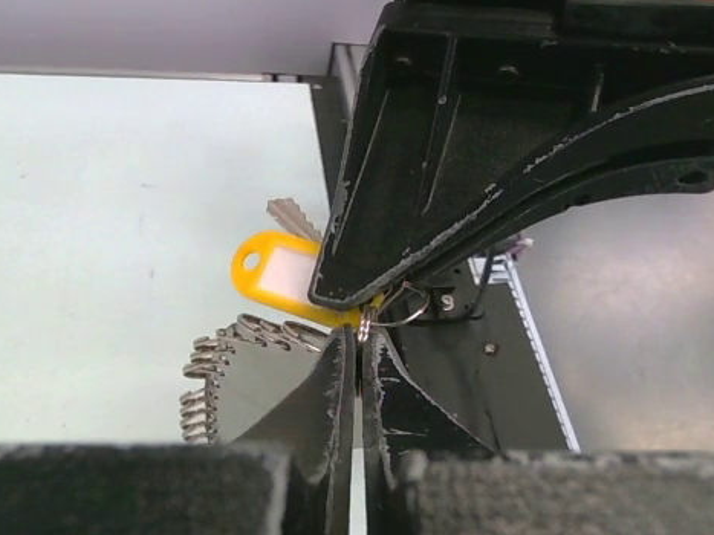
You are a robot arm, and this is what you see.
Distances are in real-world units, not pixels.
> distance point (367, 389) and point (541, 58)
99 millimetres
> How far back from the lens is point (60, 182)?
558 millimetres
> Kindly provide the distance between point (586, 3) and point (57, 112).
602 millimetres
> Tell me the distance from the viewpoint to point (115, 285).
500 millimetres
> Point (586, 3) — depth?
143 millimetres
